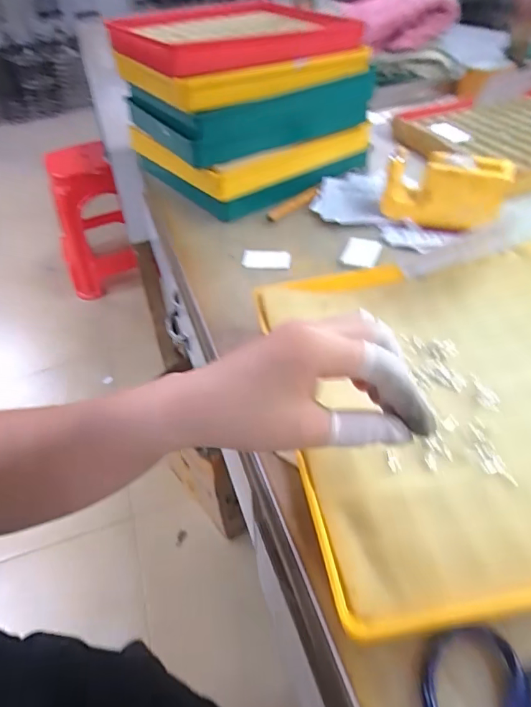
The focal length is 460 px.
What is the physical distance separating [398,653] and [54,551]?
0.986 metres

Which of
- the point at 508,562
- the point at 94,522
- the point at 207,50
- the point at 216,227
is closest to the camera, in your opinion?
the point at 508,562

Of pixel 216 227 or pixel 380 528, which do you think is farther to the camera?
pixel 216 227

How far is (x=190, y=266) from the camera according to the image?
1.786ft

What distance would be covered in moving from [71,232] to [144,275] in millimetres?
927

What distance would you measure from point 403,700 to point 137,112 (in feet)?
2.291

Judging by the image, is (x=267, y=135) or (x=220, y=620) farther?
(x=220, y=620)

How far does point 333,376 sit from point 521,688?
174 millimetres

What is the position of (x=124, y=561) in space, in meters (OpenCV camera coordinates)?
(-0.315, 0.454, 1.031)

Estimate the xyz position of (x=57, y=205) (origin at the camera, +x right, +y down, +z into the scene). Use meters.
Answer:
(-0.757, -0.539, 1.576)

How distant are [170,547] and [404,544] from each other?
0.883 m

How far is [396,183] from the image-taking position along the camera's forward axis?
1.798 feet

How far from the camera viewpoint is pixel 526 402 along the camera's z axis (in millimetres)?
333

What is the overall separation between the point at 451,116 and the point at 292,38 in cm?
38.8

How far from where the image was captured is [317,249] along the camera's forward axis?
523mm

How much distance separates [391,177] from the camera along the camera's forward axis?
541mm

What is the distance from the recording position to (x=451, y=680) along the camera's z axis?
0.247 meters

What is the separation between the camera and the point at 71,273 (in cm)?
172.4

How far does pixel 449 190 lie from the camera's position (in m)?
0.520

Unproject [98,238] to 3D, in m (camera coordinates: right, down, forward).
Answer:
(-0.789, -0.545, 2.072)

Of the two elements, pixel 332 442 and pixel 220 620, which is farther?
pixel 220 620

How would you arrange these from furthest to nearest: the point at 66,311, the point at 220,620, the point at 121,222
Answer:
the point at 121,222 → the point at 66,311 → the point at 220,620

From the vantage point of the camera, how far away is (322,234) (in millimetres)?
541
